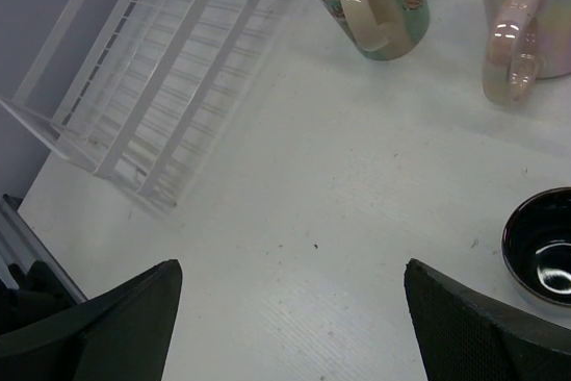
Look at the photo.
| the cream mug at (550, 4) left-right relation to gripper | Right |
| TCP approach offset of the cream mug at (550, 4) | 6.5 inches |
